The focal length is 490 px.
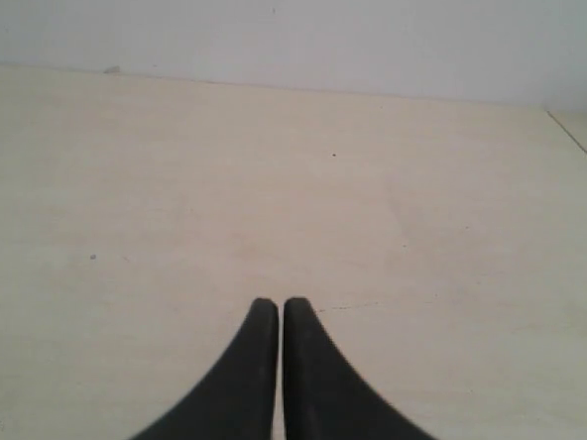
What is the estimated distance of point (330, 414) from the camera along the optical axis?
0.232 feet

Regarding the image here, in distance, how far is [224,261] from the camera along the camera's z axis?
35.4 centimetres

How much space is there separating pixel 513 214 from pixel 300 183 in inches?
7.42

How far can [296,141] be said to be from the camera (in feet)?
1.683

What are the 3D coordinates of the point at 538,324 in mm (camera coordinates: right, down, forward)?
(163, 69, 332)

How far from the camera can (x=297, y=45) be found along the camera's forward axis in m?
0.596

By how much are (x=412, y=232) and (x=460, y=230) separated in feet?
0.135

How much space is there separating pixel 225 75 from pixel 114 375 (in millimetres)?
444

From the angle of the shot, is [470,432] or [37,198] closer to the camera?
[470,432]

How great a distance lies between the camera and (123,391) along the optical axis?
266 mm

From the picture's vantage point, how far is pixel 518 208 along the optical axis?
0.442 metres

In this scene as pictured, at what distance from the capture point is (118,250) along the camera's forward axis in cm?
35.4

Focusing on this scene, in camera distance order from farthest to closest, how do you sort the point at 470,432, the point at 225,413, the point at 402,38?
the point at 402,38 > the point at 470,432 > the point at 225,413

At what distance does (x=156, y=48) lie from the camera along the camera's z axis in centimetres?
61.0

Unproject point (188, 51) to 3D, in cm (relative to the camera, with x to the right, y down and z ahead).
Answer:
(-13.2, -21.3, 61.0)

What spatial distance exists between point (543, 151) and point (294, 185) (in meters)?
0.293

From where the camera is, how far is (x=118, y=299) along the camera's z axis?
317mm

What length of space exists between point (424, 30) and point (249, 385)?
0.581 meters

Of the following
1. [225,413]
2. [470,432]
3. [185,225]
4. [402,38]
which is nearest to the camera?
[225,413]

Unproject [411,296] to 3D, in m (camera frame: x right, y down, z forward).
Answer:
(0.082, 0.053, 0.342)

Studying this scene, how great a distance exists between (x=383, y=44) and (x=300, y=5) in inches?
4.31
